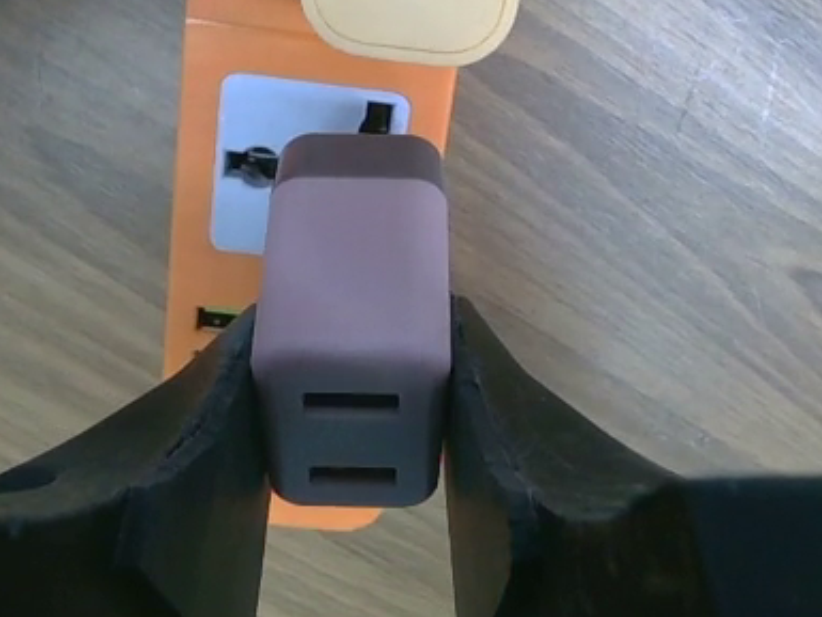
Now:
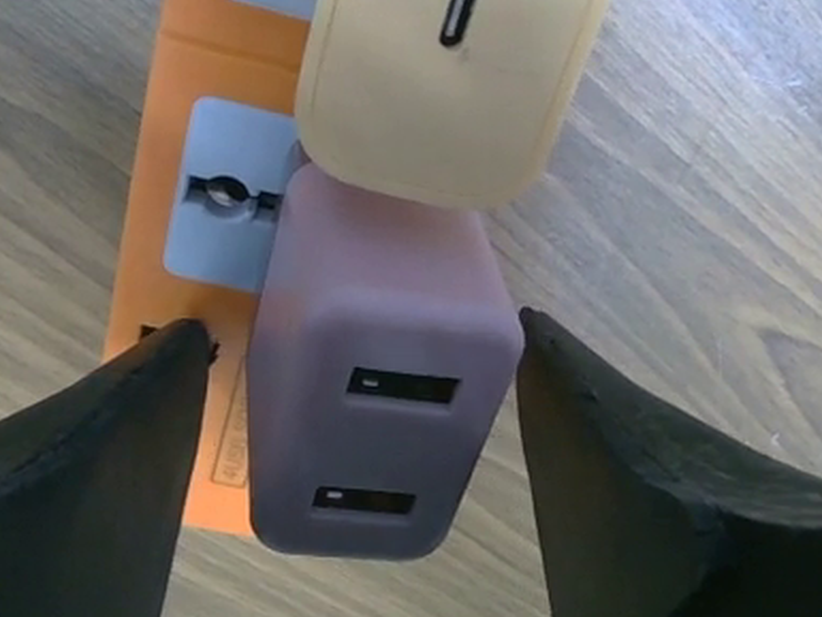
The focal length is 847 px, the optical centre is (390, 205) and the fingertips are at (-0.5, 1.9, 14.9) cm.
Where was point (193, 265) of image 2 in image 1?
[238, 239]
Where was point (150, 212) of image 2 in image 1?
[194, 192]
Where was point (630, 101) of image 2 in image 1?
[616, 57]
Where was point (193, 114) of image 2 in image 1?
[223, 91]
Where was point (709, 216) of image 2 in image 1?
[715, 159]
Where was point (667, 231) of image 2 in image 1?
[678, 180]
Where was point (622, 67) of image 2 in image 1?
[603, 27]
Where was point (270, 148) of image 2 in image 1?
[294, 113]
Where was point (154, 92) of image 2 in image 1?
[188, 78]
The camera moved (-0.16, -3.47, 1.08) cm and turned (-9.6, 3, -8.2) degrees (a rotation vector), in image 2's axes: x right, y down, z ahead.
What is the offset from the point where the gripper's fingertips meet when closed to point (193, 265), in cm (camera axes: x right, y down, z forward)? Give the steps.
Match in image 1: (238, 239)
Lens distortion: small
Without the rotation = (238, 239) rotated by (9.6, -3, 8.2) degrees = (197, 71)
Disparity in y = 71 - 265 = -194 px
Pixels from centre = 71 - 205 = -134 px
Depth = (focal length · move down - pixels from centre · move ahead) / disparity = (847 · (-3.47) - (-134) · 1.08) / (-194) = (-2939.09 - (-144.72)) / (-194) = -2794.37 / (-194) = 14.4 cm
Right of the camera = (x - centre x) · depth / focal length = (193 - 390) · 14.4 / 847 = -3.3 cm
Down from the camera = (y - centre y) · depth / focal length = (265 - 205) · 14.4 / 847 = 1.0 cm
From the fingertips = (right, down, depth) - fingertips = (-3.3, 1.0, 14.4) - (-0.5, 1.9, 14.9) = (-2.8, -0.9, -0.5) cm
Between the fingers? maybe
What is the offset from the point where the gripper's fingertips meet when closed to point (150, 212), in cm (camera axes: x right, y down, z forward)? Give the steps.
Match in image 1: (194, 192)
Lens distortion: small
Without the rotation = (194, 192) rotated by (9.6, -3, 8.2) degrees = (157, 15)
Disparity in y = 15 - 212 = -197 px
Pixels from centre = 15 - 205 = -190 px
Depth = (focal length · move down - pixels from centre · move ahead) / disparity = (847 · (-3.47) - (-190) · 1.08) / (-197) = (-2939.09 - (-205.2)) / (-197) = -2733.89 / (-197) = 13.9 cm
Right of the camera = (x - centre x) · depth / focal length = (150 - 390) · 13.9 / 847 = -3.9 cm
Down from the camera = (y - centre y) · depth / focal length = (212 - 205) · 13.9 / 847 = 0.1 cm
From the fingertips = (right, down, depth) - fingertips = (-3.9, 0.1, 13.9) - (-0.5, 1.9, 14.9) = (-3.4, -1.8, -1.0) cm
Between the fingers? no
